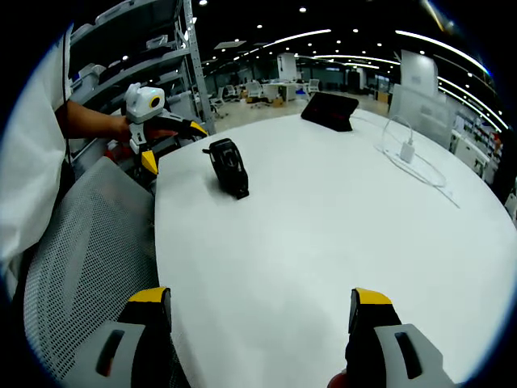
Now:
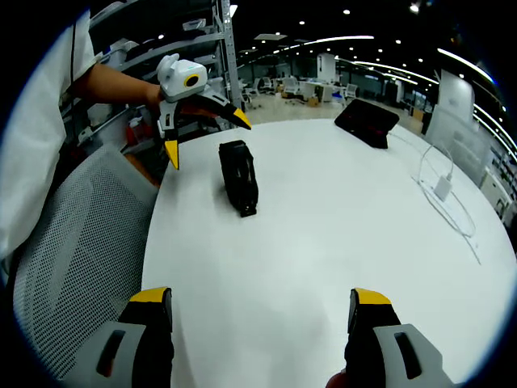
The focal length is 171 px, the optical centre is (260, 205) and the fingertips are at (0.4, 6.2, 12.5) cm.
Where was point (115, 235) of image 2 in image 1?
[124, 238]
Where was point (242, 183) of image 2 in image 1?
[234, 171]
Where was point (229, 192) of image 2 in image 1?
[221, 183]
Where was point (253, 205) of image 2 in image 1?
[245, 188]
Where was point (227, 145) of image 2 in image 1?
[216, 143]
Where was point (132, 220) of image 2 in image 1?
[136, 224]
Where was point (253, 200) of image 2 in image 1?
[244, 184]
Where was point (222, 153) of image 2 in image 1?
[213, 150]
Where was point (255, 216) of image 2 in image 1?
[248, 197]
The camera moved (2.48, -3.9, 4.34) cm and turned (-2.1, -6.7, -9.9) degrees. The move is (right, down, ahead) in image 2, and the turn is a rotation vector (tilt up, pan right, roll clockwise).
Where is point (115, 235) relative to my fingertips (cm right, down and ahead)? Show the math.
Same point in image 1: (124, 238)
Lens distortion: too large to triangulate
Depth ≈ 19.4 cm
Right of the camera ≈ -22.7 cm
Down from the camera ≈ 4.7 cm
From the fingertips = (right, down, depth) - fingertips = (-22.7, 4.7, 19.4) - (0.4, 6.2, 12.5) = (-23.1, -1.5, 6.9) cm
Would the fingertips close on that exact spot? no
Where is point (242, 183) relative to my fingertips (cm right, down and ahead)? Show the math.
Same point in image 1: (234, 171)
Lens distortion: small
With the camera's turn undone = (234, 171) rotated by (2.1, 6.7, 9.9) degrees = (261, 163)
Disparity in y = 163 - 183 = -20 px
Pixels from centre = 163 - 205 = -42 px
Depth = (focal length · move down - pixels from centre · move ahead) / disparity = (171 · (-3.9) - (-42) · 4.34) / (-20) = (-666.9 - (-182.28)) / (-20) = -484.62 / (-20) = 24.2 cm
Right of the camera = (x - centre x) · depth / focal length = (242 - 260) · 24.2 / 171 = -2.5 cm
Down from the camera = (y - centre y) · depth / focal length = (183 - 205) · 24.2 / 171 = -3.1 cm
From the fingertips = (right, down, depth) - fingertips = (-2.5, -3.1, 24.2) - (0.4, 6.2, 12.5) = (-2.9, -9.3, 11.7) cm
Would the fingertips close on that exact spot? no
